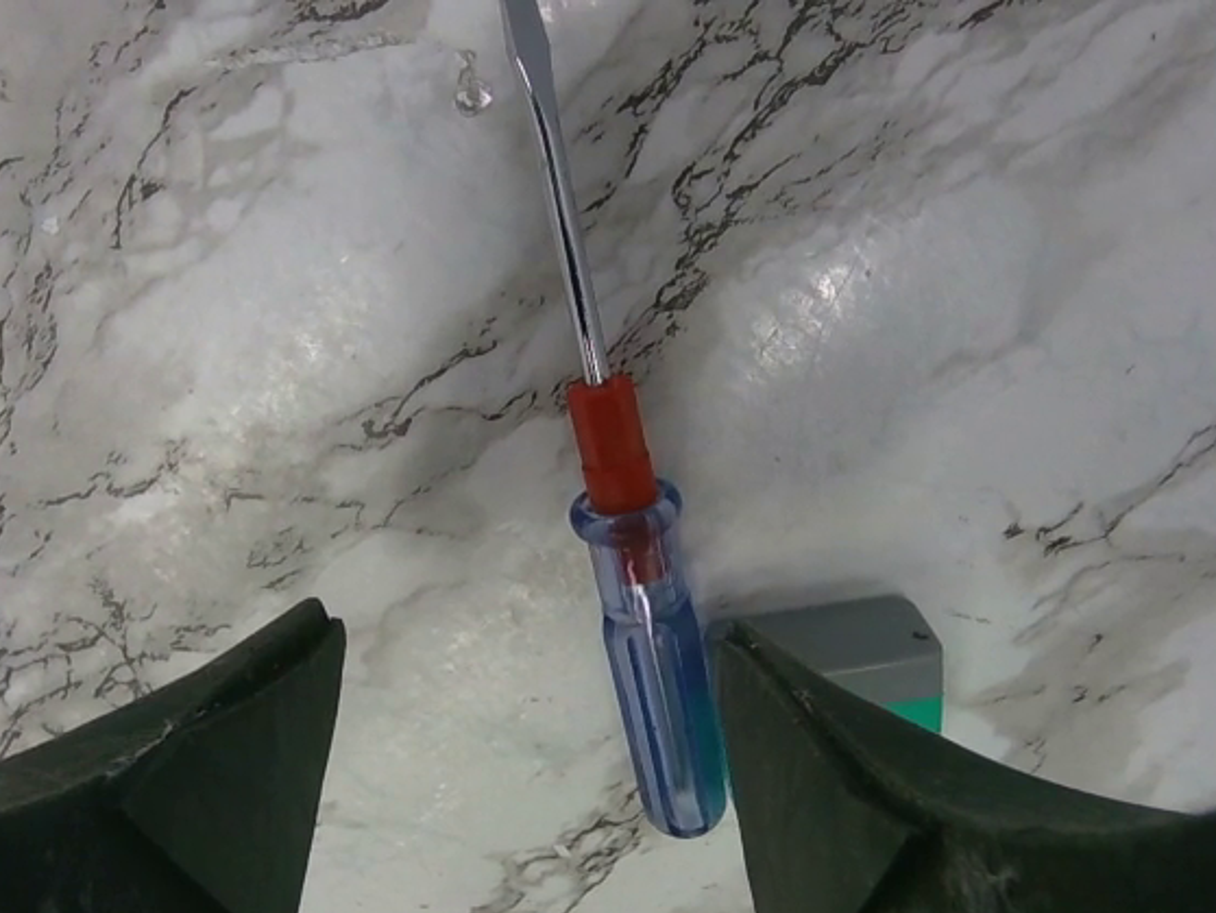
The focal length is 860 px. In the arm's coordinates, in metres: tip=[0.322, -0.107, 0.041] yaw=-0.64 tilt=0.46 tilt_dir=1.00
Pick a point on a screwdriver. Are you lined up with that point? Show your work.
Screwdriver: at (626, 513)
Going straight down, the gripper lands at: (534, 567)
Error right in the picture ≈ 0.018 m
Error up in the picture ≈ 0.018 m
Picture right, in the arm's axes = (cos(yaw), sin(yaw)) = (cos(-0.64), sin(-0.64)) = (0.802, -0.597)
Picture up, in the arm's axes = (-sin(yaw), cos(yaw)) = (0.597, 0.802)
Move = error right × picture right + error up × picture up = 0.018 × (0.802, -0.597) + 0.018 × (0.597, 0.802) = (0.025, 0.004) m
Goal = tip + move = (0.322, -0.107) + (0.025, 0.004) = (0.347, -0.103) m
Length of the move = √(0.025² + 0.004²) = 0.025 m
Lined up (within 0.02 m)? 0.025 ≥ 0.02, so no
